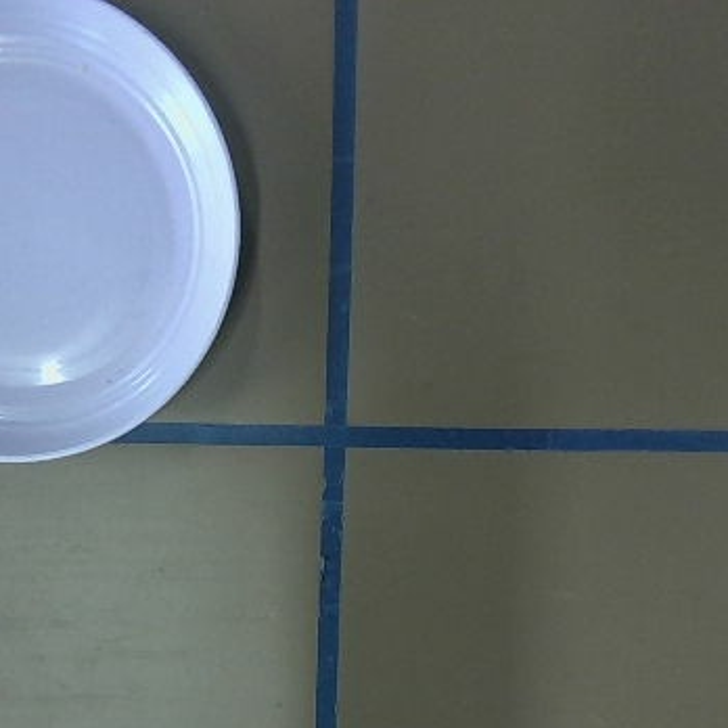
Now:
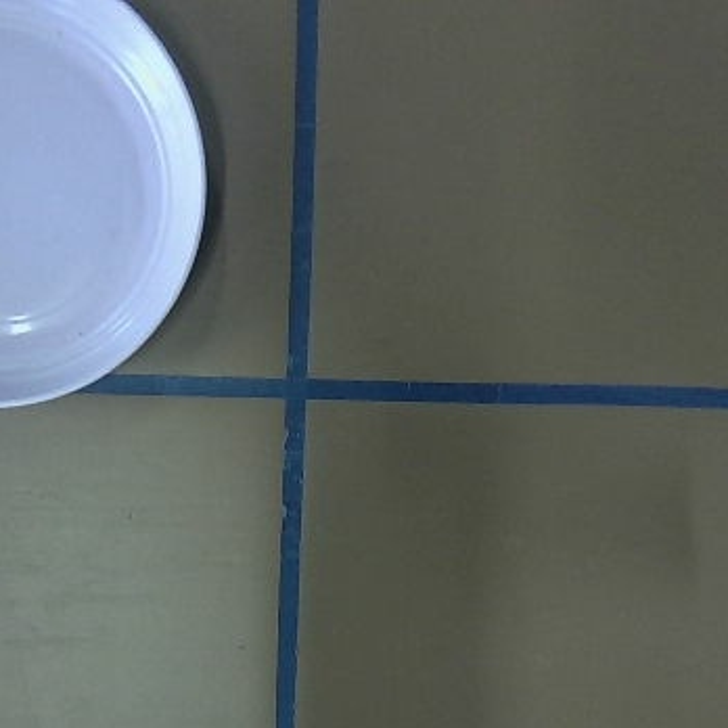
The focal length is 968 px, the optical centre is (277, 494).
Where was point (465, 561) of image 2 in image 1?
[513, 615]
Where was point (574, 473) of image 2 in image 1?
[629, 523]
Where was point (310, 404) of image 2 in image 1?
[349, 453]
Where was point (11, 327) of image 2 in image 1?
[39, 376]
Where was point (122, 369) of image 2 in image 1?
[153, 418]
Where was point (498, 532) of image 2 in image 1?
[549, 585]
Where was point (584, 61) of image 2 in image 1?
[641, 89]
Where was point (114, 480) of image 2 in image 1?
[145, 532]
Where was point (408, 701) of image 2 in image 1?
out of view
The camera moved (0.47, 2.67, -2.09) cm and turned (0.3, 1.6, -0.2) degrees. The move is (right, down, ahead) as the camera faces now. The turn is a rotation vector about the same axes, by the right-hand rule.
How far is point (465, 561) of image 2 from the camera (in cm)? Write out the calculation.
Same point in image 1: (513, 615)
Lens distortion: small
Without the rotation = (513, 615) rotated by (-0.3, -1.6, 0.2) degrees = (484, 620)
Shift in y = 620 - 561 = 59 px
Pixels from centre = 620 - 494 = 126 px
Depth = (focal length · move down - pixels from centre · move ahead) / shift = (968 · 2.67 - 126 · (-2.09)) / 59 = (2584.56 - (-263.34)) / 59 = 2847.9 / 59 = 48.3 cm
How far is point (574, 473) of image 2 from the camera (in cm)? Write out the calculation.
Same point in image 1: (629, 523)
Lens distortion: small
Without the rotation = (629, 523) rotated by (-0.3, -1.6, 0.2) degrees = (599, 529)
Shift in y = 529 - 473 = 56 px
Pixels from centre = 529 - 494 = 35 px
Depth = (focal length · move down - pixels from centre · move ahead) / shift = (968 · 2.67 - 35 · (-2.09)) / 56 = (2584.56 - (-73.15)) / 56 = 2657.71 / 56 = 47.5 cm
